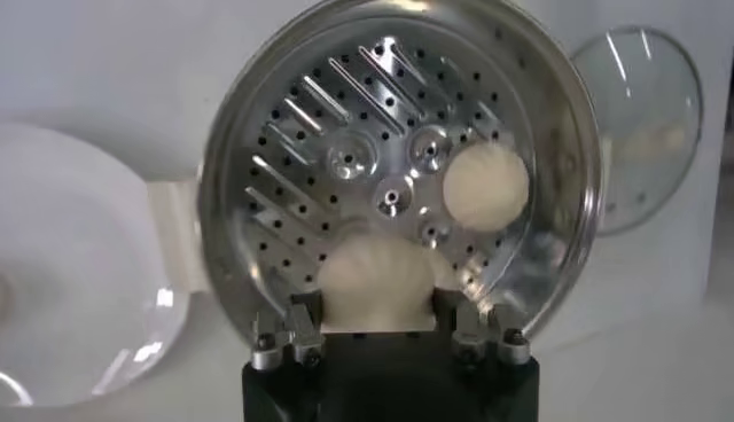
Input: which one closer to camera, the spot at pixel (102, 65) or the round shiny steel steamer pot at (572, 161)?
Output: The round shiny steel steamer pot at (572, 161)
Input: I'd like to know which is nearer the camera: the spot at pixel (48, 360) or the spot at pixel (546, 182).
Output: The spot at pixel (546, 182)
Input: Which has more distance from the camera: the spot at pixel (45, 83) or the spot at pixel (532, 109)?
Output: The spot at pixel (45, 83)
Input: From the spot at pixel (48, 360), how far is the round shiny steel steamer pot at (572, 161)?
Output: 60.2 cm
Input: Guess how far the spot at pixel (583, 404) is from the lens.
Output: 52.1 cm
